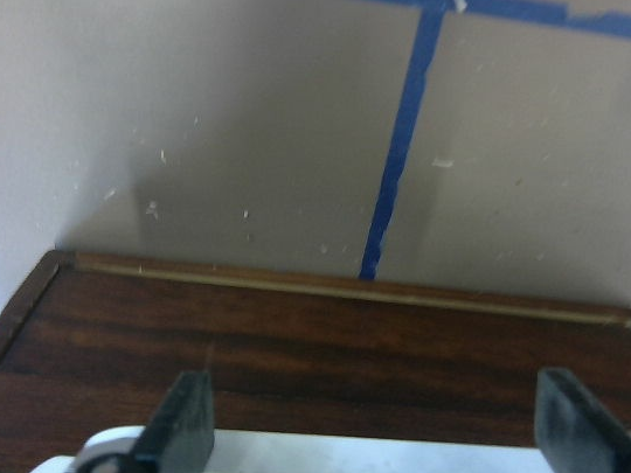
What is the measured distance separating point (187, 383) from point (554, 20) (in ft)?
0.679

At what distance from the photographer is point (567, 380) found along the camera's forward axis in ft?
0.421

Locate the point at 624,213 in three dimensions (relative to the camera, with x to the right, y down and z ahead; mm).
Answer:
(164, -12, 284)

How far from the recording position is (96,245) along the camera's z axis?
0.319 metres

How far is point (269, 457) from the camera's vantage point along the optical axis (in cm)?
20.2

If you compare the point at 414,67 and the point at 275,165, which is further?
the point at 275,165

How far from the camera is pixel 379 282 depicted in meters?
0.321

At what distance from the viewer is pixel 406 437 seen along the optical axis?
23.3 centimetres

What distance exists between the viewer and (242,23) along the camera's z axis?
0.239 meters

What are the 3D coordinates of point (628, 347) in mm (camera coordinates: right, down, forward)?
(173, 62, 296)

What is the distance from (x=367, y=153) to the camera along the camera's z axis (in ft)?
0.894

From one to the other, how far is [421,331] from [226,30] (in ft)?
0.587

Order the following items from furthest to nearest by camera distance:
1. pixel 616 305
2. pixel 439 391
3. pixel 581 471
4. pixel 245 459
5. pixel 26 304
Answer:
pixel 616 305 → pixel 26 304 → pixel 439 391 → pixel 245 459 → pixel 581 471

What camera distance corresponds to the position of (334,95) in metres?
0.256

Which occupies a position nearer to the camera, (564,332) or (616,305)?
(564,332)

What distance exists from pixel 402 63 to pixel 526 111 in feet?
0.208

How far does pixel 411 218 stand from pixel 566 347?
0.109 metres

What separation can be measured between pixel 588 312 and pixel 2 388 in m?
0.302

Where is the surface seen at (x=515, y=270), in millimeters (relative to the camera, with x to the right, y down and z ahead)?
(116, 20, 312)

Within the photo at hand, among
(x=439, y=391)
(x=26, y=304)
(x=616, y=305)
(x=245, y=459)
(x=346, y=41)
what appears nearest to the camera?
(x=245, y=459)

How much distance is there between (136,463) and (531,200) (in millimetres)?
241

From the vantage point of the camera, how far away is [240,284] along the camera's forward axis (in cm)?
31.1

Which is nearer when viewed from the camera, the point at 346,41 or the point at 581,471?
the point at 581,471
